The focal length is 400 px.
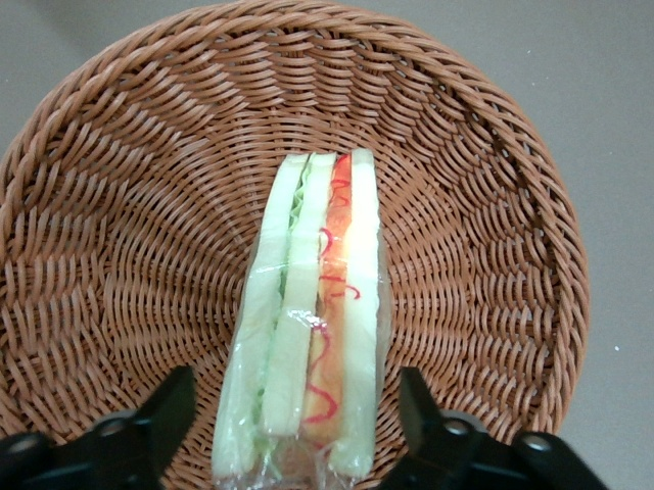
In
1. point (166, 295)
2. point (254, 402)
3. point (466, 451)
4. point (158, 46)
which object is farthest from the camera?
point (166, 295)

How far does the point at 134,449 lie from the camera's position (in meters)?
0.099

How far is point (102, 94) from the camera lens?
18.1 cm

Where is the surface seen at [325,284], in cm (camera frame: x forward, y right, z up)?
(14.8, -0.2, -1.3)

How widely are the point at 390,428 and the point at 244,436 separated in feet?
0.476

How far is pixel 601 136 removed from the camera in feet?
0.800

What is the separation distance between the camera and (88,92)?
17.6 cm

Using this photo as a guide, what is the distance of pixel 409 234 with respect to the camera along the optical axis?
223 mm

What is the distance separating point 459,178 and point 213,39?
142 mm

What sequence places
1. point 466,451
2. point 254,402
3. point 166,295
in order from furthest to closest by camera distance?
point 166,295, point 254,402, point 466,451

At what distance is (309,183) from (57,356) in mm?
160

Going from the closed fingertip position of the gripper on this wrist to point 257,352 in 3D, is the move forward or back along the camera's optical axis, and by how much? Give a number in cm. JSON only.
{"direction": "back", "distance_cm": 3.2}

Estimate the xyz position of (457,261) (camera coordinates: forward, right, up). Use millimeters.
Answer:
(228, 73, -7)

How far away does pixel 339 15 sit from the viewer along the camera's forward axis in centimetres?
17.7

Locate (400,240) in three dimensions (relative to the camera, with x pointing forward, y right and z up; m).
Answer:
(0.223, 0.039, 0.006)

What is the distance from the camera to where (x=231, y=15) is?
0.177 meters

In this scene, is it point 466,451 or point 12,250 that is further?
point 12,250

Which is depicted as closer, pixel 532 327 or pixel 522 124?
pixel 522 124

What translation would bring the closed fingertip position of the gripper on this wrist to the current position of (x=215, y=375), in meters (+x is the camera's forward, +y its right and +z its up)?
(0.067, -0.055, -0.021)

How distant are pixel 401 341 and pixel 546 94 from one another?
0.174m

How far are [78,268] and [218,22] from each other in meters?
0.148

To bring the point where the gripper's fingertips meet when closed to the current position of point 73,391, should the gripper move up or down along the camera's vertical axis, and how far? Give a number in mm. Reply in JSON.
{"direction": "down", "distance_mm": 23}

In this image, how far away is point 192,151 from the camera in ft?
0.722

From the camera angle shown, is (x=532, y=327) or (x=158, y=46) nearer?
(x=158, y=46)

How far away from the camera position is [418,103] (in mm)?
199

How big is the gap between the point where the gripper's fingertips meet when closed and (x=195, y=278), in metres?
0.097

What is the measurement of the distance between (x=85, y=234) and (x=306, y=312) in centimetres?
14.7
